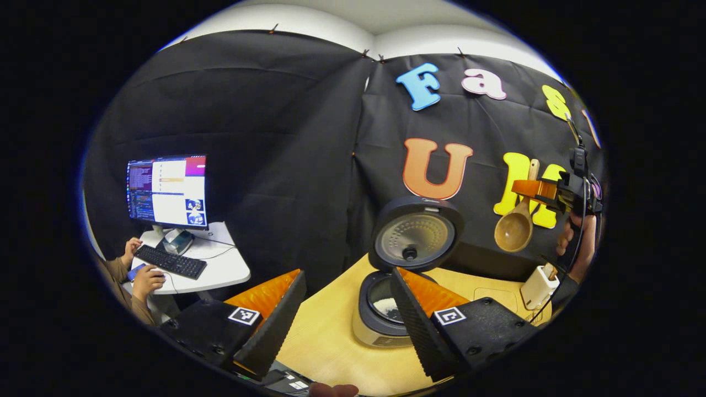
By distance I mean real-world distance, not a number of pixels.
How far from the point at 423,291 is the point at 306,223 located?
2.680ft

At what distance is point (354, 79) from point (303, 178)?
746 millimetres

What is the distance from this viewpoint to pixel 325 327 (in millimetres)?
329

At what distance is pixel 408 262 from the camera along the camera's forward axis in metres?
0.412

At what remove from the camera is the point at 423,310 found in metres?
0.076

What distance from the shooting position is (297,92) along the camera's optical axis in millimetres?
674

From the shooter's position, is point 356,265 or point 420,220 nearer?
point 420,220

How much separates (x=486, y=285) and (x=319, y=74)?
1.404 metres

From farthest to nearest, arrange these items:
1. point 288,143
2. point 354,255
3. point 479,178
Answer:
point 354,255
point 288,143
point 479,178

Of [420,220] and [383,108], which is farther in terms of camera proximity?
[383,108]

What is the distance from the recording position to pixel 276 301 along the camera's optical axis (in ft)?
0.281

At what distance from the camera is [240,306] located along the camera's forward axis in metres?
0.070

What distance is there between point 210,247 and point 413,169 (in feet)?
3.077

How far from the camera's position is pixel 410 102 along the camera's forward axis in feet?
2.437

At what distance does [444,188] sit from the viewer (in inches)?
25.98

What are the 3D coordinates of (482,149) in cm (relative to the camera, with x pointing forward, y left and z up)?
(53.6, -53.9, 23.7)

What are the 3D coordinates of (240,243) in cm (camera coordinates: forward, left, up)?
(72.7, 55.6, -24.7)
